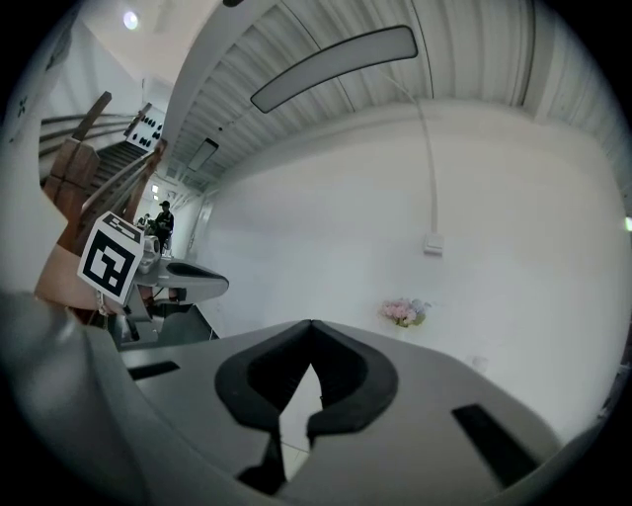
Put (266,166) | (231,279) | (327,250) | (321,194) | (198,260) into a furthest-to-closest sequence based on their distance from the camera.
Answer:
(198,260) → (266,166) → (231,279) → (321,194) → (327,250)

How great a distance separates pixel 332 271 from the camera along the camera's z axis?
0.863 m

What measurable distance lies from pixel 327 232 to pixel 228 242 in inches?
52.47

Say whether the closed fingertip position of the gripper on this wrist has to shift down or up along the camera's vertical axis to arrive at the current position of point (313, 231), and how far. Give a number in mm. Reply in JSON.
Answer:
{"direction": "up", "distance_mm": 170}

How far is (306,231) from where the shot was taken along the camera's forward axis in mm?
1041

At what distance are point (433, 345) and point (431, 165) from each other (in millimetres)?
959

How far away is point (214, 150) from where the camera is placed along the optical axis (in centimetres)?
159.6

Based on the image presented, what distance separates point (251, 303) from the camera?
1.168 metres

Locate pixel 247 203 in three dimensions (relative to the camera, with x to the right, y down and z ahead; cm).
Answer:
(-81.2, -54.5, 164.4)

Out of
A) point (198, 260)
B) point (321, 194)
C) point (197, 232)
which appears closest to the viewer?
point (321, 194)

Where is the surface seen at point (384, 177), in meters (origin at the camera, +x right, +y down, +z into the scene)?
(0.430, -0.444, 0.827)

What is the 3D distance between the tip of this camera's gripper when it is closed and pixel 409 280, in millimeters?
705

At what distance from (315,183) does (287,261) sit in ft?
2.112

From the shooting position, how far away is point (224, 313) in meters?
1.369

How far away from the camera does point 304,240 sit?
1029 mm

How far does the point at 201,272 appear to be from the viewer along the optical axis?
0.183 metres

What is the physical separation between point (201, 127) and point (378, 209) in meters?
2.626

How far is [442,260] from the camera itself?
0.572 m

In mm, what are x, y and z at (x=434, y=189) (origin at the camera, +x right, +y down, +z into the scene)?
(647, -325, 655)

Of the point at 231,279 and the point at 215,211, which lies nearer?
the point at 231,279

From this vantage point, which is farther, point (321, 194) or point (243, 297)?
point (243, 297)

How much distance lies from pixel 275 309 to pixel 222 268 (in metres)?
1.017

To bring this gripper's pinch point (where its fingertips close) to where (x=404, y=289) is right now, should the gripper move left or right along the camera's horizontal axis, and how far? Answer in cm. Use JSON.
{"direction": "right", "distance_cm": 43.2}

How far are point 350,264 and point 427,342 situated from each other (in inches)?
21.66

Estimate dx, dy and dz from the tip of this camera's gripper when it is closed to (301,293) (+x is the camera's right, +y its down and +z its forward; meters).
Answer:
(-0.082, 0.232, 0.828)

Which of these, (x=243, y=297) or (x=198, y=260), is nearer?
(x=243, y=297)

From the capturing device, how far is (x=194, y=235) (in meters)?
2.758
